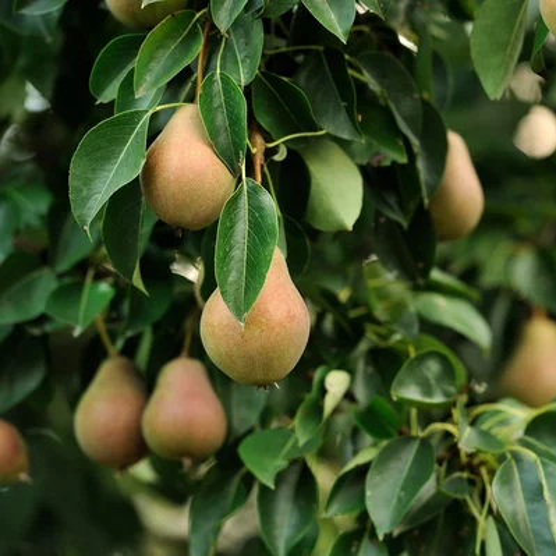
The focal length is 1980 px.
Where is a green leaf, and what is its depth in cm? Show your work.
Position in the image: (245, 247)
Edge pixels: (238, 321), (254, 181)
Size in the image = sqrt((254 - 238)^2 + (321 - 181)^2) = 141 px
Real size: about 8.5 cm
Depth = focal length * real size / size in the image = 1980 * 8.5 / 141 = 119.4 cm
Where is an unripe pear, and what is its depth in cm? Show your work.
Position in the image: (259, 330)
Edge pixels: (223, 371), (296, 289)
Size in the image = sqrt((296 - 223)^2 + (371 - 289)^2) = 110 px
Real size: about 6.9 cm
Depth = focal length * real size / size in the image = 1980 * 6.9 / 110 = 124.2 cm
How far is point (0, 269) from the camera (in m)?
1.61
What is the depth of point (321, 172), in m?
1.42
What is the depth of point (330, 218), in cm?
142.2
